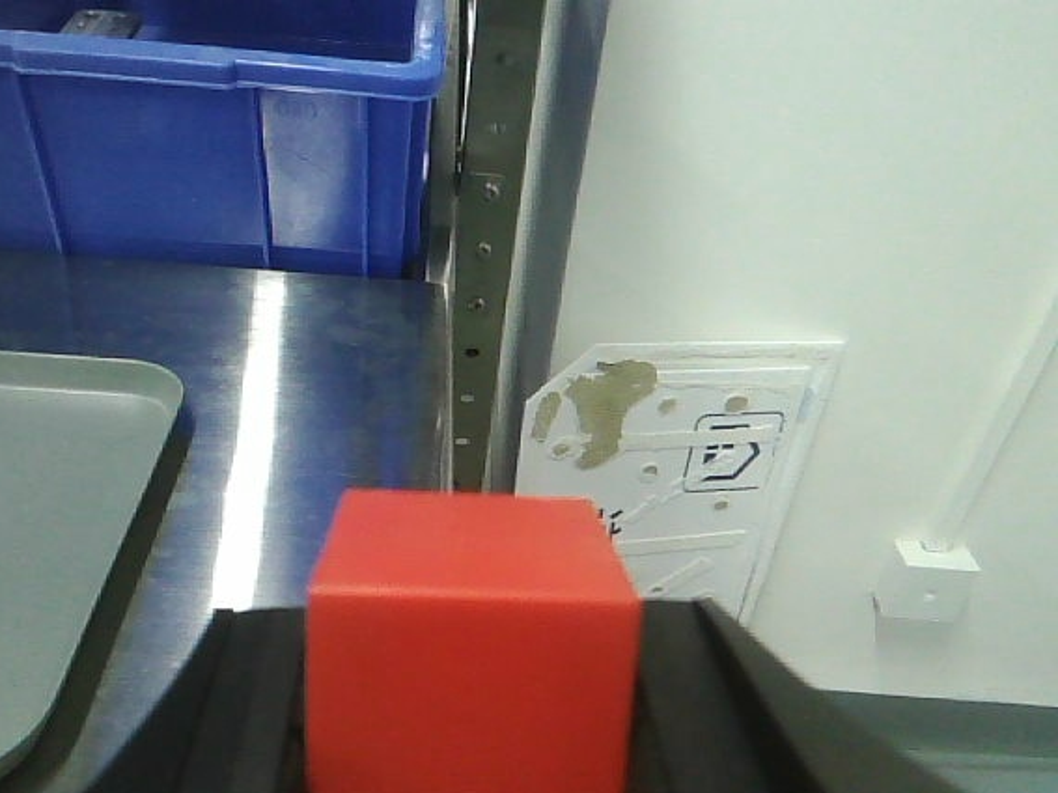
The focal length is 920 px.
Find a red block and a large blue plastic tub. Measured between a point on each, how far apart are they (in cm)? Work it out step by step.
Red block: at (474, 616), depth ≈ 8.8 cm
Large blue plastic tub: at (250, 131), depth ≈ 53.5 cm
Gap across the image ≈ 22.3 cm
Depth gap = 53.5 − 8.8 = 44.7 cm
Distance = √(gap across the image² + depth gap²) = √(22.3² + 44.7²) = 50.0 cm
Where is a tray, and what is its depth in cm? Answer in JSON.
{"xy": [10, 461], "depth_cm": 41.1}
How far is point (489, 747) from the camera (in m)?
0.09
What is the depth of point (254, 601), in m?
0.36
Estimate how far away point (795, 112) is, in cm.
74.4
